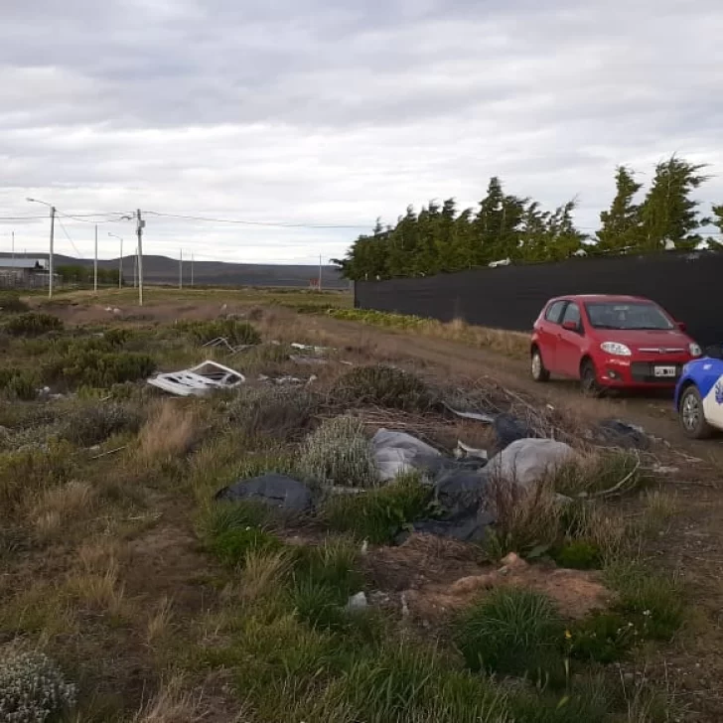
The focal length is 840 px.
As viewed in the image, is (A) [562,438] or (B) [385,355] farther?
(B) [385,355]

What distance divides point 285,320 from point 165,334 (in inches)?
377

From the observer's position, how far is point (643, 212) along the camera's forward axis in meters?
22.1

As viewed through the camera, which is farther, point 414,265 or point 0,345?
point 414,265

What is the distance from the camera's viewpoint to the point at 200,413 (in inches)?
378

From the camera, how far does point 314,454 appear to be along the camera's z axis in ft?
22.6

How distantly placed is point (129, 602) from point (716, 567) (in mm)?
3465

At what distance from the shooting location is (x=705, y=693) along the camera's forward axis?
12.1 ft

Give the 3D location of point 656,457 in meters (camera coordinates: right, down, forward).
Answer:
(2.89, 0.94, 8.20)

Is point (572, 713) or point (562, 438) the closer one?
point (572, 713)

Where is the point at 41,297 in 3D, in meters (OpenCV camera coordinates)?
(-25.44, -5.09, 66.62)

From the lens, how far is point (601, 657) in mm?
3947

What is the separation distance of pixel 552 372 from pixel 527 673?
11084mm

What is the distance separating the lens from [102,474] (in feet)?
22.7

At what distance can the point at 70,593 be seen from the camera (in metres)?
4.33

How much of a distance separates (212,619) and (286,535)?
56.5 inches

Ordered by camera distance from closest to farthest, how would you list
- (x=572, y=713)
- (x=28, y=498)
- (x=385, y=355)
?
(x=572, y=713) → (x=28, y=498) → (x=385, y=355)

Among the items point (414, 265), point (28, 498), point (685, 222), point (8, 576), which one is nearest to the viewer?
point (8, 576)

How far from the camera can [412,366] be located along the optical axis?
1458cm

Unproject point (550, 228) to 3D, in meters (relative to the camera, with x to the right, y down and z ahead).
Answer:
(6.71, -4.70, 29.73)

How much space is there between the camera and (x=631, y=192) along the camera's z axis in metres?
23.6

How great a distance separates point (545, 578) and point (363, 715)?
6.65 ft

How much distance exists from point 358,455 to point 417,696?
368 cm
